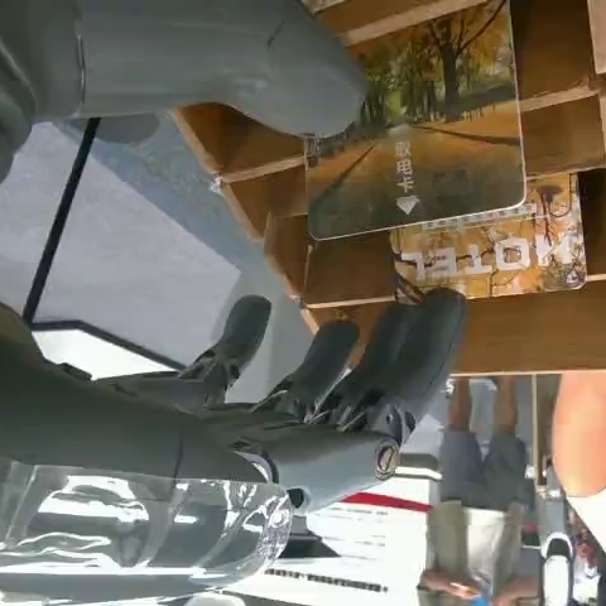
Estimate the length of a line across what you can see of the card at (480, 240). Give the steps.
Physical span ≈ 4.9 cm
Endpoints: (392, 249), (581, 230)
Apparent span = sqrt((581 - 392)^2 + (249 - 230)^2) = 190 px
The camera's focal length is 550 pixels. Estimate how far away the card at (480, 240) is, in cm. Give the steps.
Distance from the camera = focal length * physical span / apparent span = 550 * 4.9 / 190 = 14.2 cm
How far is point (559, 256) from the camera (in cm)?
13.7
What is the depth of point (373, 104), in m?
0.129
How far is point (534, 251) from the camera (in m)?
0.139
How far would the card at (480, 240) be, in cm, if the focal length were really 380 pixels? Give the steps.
Distance from the camera = focal length * physical span / apparent span = 380 * 4.9 / 190 = 9.8 cm
